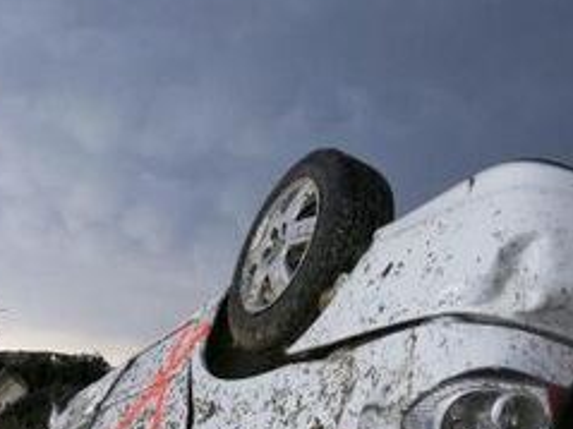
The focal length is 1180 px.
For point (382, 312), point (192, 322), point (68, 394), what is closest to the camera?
point (382, 312)

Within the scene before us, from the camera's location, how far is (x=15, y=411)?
7812 millimetres

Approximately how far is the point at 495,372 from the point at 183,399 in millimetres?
1218

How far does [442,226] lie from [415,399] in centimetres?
48

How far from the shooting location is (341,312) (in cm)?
285

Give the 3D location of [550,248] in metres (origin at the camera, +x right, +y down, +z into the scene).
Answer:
(0.57, 0.07, 2.58)

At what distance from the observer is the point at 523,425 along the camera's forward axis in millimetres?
2462

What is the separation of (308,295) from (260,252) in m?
0.48

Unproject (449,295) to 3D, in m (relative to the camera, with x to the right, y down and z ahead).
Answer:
(0.36, 0.18, 2.59)

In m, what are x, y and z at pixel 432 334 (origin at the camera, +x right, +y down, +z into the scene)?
(0.32, 0.26, 2.57)

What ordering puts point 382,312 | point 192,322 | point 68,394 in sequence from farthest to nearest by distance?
1. point 68,394
2. point 192,322
3. point 382,312

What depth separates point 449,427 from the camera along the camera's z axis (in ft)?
8.14

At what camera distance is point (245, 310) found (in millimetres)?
3324

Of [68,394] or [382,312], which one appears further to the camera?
[68,394]

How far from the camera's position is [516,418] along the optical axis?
2.46m

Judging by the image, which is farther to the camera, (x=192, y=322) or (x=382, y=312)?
(x=192, y=322)

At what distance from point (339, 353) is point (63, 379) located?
10201 mm

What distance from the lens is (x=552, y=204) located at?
2714mm

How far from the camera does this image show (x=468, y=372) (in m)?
2.48

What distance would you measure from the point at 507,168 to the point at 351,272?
1.52 feet

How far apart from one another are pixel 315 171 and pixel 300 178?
0.27 feet

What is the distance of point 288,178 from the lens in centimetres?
351
